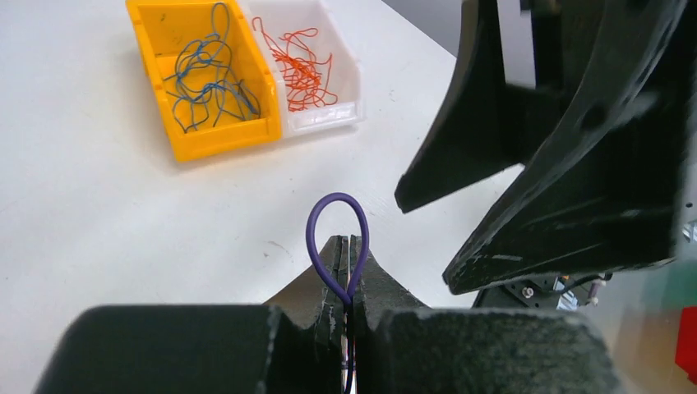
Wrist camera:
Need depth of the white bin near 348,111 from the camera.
46.3 centimeters
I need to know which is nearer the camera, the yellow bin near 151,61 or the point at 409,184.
The point at 409,184
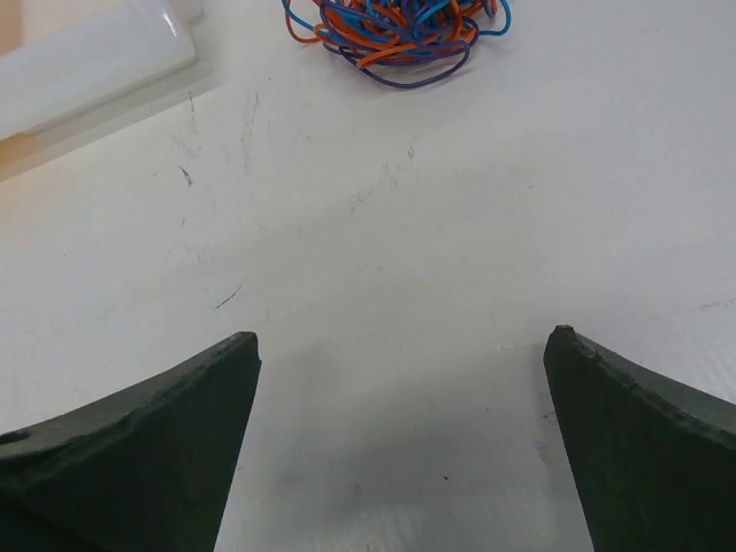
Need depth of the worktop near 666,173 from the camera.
17.8 centimeters
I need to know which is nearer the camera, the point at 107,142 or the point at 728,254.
The point at 728,254
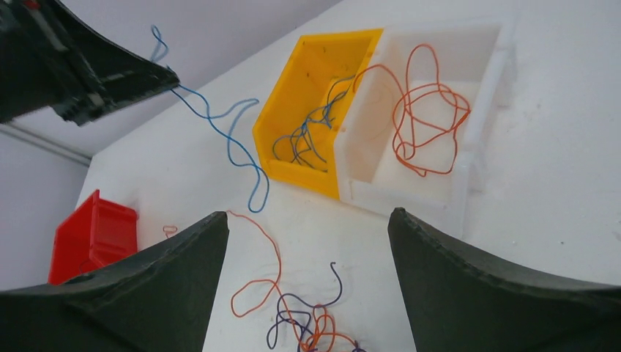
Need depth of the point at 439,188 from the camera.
30.3 centimeters
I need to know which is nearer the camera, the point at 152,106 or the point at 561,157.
The point at 561,157
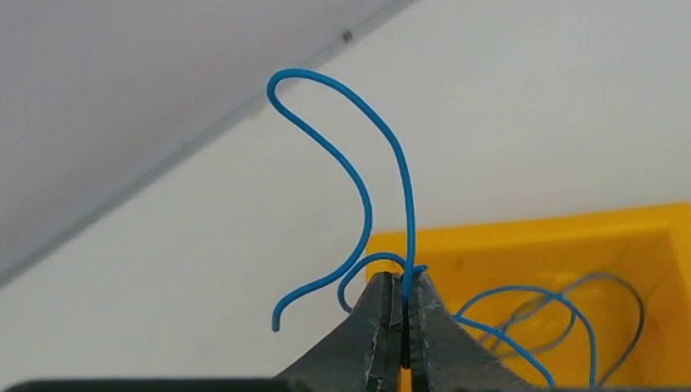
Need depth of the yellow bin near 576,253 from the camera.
19.5 centimeters
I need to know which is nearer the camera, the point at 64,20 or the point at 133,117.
The point at 64,20
